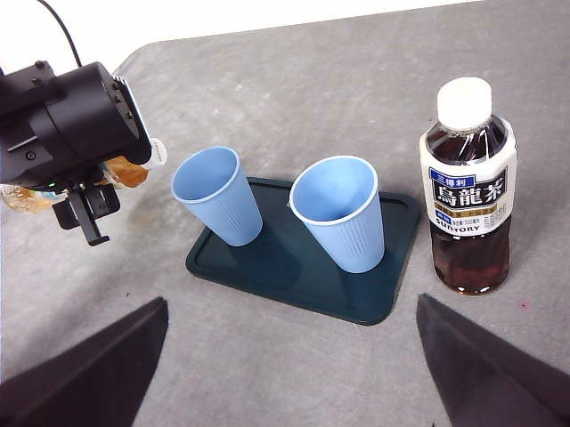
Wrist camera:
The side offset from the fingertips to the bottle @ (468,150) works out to 11 centimetres to the right.
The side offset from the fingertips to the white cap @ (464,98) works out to 10 centimetres to the right.
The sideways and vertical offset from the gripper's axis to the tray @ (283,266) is 1 centimetre to the left and 15 centimetres down.
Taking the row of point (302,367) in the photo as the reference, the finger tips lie above it.
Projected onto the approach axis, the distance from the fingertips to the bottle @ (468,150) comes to 14 centimetres.
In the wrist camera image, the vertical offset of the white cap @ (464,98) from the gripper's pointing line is 5 centimetres up.
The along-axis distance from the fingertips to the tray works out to 30 centimetres.
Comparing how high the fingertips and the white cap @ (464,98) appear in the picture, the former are lower.
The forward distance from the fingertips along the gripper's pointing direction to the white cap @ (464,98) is 14 centimetres.
